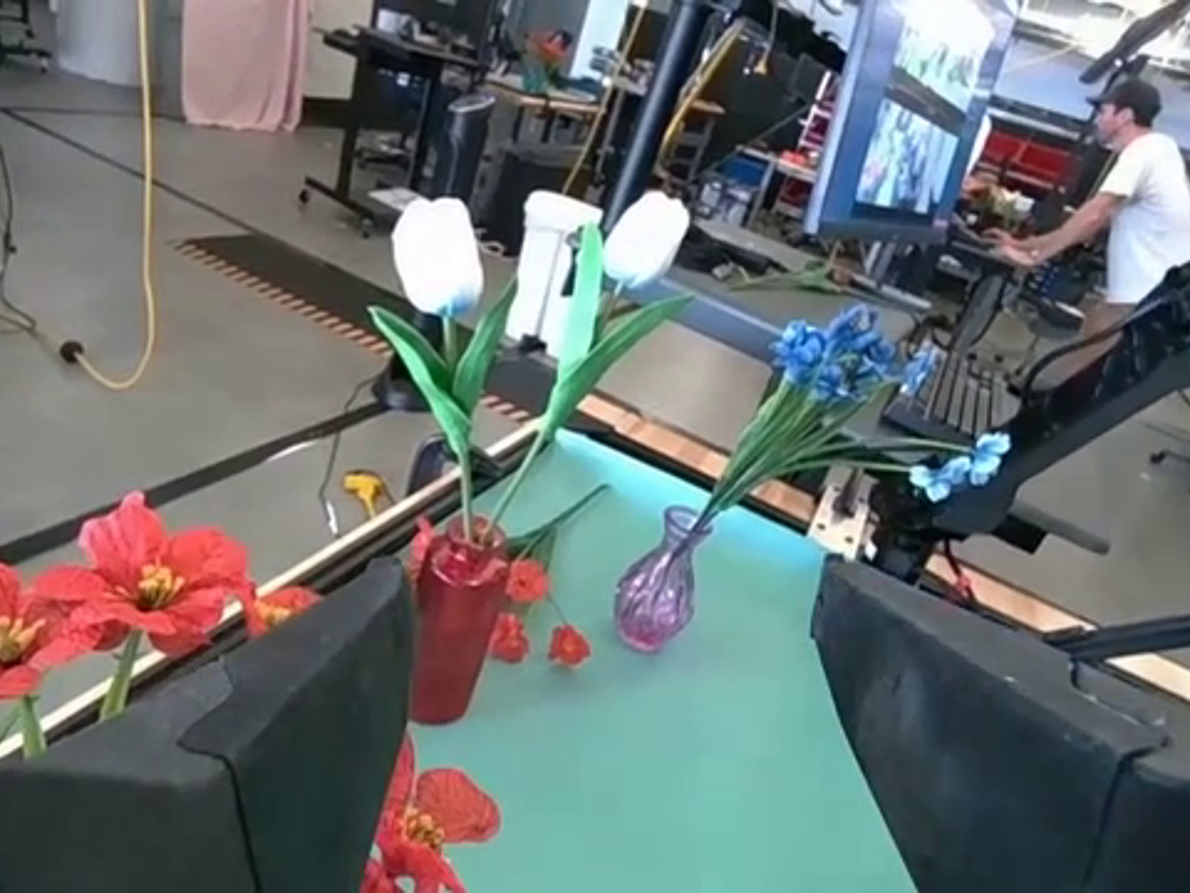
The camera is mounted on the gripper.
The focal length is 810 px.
[request] If a scanner moves across this frame right to left, which of the purple vase at (x=655, y=591) or the red vase at (x=462, y=579) gets scanned earlier?
[reply] the purple vase
[request] If the red vase at (x=462, y=579) were spun around to face directly toward the purple vase at (x=655, y=591), which side of the picture would it be facing, left or right?
[reply] right
